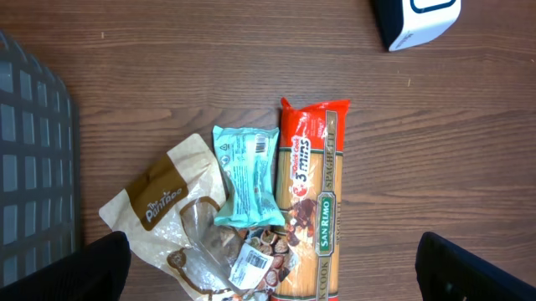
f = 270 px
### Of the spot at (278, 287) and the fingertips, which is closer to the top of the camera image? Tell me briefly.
The fingertips are nearer the top of the camera image than the spot at (278, 287).

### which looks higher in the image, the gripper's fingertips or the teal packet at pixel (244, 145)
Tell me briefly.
In the image, the teal packet at pixel (244, 145) appears higher than the gripper's fingertips.

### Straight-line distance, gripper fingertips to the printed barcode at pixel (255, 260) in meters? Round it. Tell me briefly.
About 0.23 metres straight-line.

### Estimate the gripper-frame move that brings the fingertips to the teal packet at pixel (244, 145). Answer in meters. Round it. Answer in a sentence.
It's 0.03 metres left, 0.07 metres down and 0.23 metres forward in the gripper's frame.

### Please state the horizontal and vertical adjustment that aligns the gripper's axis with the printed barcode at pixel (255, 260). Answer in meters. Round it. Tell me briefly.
Go 0.02 metres left and 0.18 metres down.

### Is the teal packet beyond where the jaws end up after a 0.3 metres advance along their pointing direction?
no

